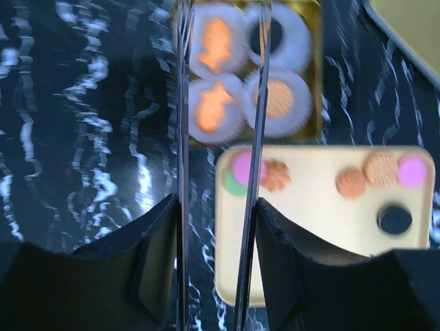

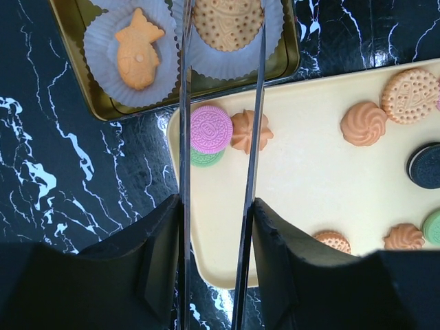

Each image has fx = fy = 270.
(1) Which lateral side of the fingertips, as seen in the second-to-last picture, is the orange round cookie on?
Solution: Right
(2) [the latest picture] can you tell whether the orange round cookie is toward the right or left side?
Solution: Right
